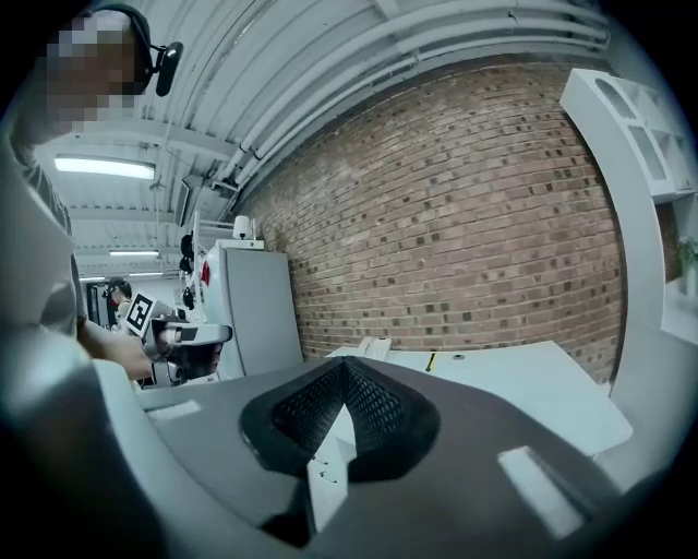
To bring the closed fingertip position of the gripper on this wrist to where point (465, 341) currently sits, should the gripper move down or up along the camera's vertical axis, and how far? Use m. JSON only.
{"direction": "down", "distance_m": 0.267}

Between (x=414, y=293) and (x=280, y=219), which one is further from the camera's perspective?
(x=280, y=219)

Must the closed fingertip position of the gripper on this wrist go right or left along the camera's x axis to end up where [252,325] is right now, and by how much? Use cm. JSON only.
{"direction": "left", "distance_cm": 61.9}

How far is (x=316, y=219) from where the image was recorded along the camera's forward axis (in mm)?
1191

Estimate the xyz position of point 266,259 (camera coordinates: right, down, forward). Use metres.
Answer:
(-0.600, -0.135, 1.125)

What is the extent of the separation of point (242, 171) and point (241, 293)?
135.1 centimetres

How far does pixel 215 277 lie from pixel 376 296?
3.324 ft

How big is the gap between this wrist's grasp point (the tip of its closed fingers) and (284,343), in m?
1.220

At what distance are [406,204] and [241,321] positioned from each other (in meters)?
1.192

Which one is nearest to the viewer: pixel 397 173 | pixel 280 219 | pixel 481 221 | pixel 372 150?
pixel 481 221

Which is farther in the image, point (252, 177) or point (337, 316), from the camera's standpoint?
point (252, 177)

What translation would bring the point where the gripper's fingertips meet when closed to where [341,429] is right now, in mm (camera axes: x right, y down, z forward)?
(-16, 420, 301)

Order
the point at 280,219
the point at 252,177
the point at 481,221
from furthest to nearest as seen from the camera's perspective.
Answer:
the point at 252,177 → the point at 280,219 → the point at 481,221

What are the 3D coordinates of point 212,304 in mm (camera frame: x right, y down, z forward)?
(-949, 182, 945)

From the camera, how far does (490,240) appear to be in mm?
626

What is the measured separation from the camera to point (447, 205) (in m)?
0.720

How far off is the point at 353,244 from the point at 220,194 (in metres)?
2.034

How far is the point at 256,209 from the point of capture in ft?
5.611

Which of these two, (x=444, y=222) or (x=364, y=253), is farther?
(x=364, y=253)

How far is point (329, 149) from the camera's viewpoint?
1.097m

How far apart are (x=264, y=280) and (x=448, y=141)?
1432 millimetres

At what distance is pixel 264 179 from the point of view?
1.625 m

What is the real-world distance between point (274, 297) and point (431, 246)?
1071 millimetres

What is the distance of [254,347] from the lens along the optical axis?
941 mm

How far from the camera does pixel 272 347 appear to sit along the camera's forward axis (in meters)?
1.049

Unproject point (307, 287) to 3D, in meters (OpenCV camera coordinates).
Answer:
(-0.335, 0.078, 1.284)

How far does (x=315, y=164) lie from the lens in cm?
118.1
